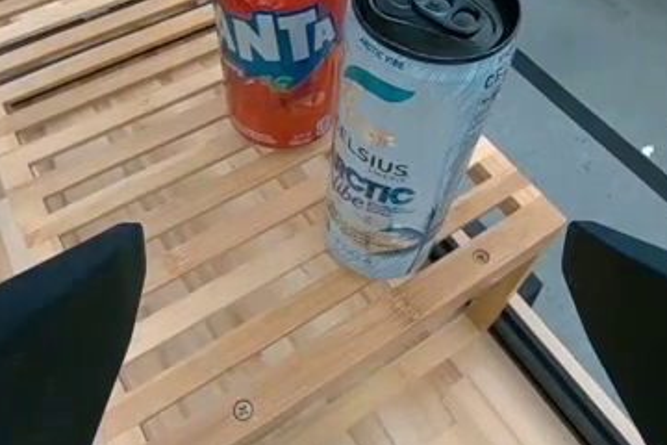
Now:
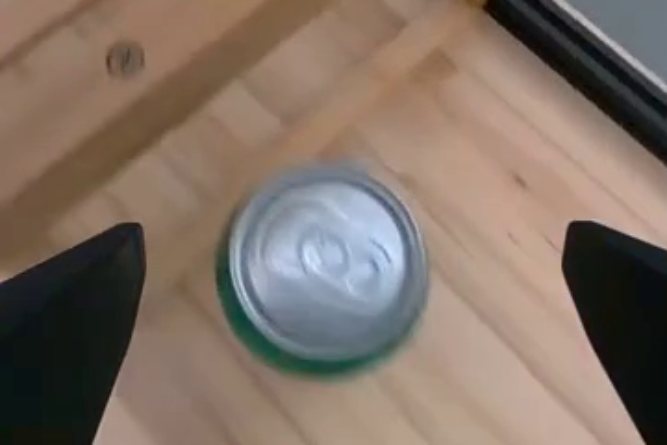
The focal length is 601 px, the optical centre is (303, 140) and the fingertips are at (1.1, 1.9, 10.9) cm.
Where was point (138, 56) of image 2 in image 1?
[250, 409]
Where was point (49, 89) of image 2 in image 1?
[200, 421]
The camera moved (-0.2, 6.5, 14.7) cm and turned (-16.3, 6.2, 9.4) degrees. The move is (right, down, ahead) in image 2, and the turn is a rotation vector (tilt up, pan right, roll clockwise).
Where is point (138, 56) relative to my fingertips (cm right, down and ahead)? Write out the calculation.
Match in image 1: (250, 409)
Lens distortion: small
Corrected for the turn = (250, 409) rotated by (16.3, -6.2, -9.4) degrees = (219, 235)
Parallax in y = 235 - 56 = 179 px
Pixels from centre = 235 - 140 = 95 px
Depth = (focal length * move down - pixels from centre * move ahead) / parallax = (601 * 6.5 - 95 * 14.7) / 179 = (3906.5 - 1396.5) / 179 = 2510 / 179 = 14.0 cm
Right of the camera = (x - centre x) * depth / focal length = (138 - 303) * 14.0 / 601 = -3.8 cm
Down from the camera = (y - centre y) * depth / focal length = (56 - 140) * 14.0 / 601 = -2.0 cm
From the fingertips = (right, down, depth) - fingertips = (-3.8, -2.0, 14.0) - (1.1, 1.9, 10.9) = (-4.9, -3.9, 3.1) cm
Between the fingers? no
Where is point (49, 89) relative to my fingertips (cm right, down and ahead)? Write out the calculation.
Match in image 1: (200, 421)
Lens distortion: small
Corrected for the turn = (200, 421) rotated by (16.3, -6.2, -9.4) degrees = (175, 253)
Parallax in y = 253 - 89 = 164 px
Pixels from centre = 253 - 140 = 113 px
Depth = (focal length * move down - pixels from centre * move ahead) / parallax = (601 * 6.5 - 113 * 14.7) / 164 = (3906.5 - 1661.1) / 164 = 2245.4 / 164 = 13.7 cm
Right of the camera = (x - centre x) * depth / focal length = (49 - 303) * 13.7 / 601 = -5.8 cm
Down from the camera = (y - centre y) * depth / focal length = (89 - 140) * 13.7 / 601 = -1.2 cm
From the fingertips = (right, down, depth) - fingertips = (-5.8, -1.2, 13.7) - (1.1, 1.9, 10.9) = (-6.9, -3.1, 2.8) cm
Between the fingers? no
